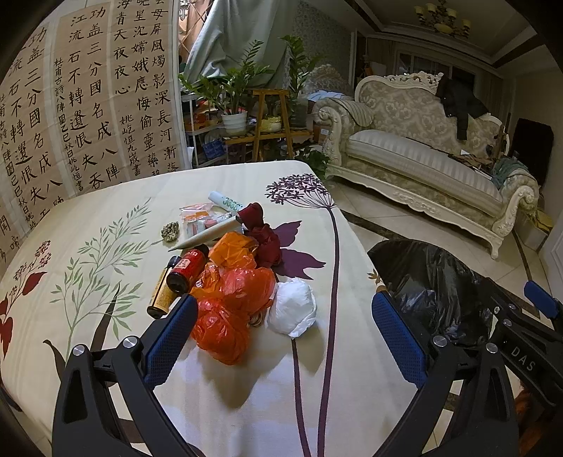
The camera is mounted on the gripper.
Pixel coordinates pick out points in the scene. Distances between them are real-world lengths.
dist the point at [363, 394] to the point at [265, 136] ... 1.27 m
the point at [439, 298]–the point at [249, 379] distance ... 0.38 m
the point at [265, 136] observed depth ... 1.17 m
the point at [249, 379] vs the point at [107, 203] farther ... the point at [107, 203]
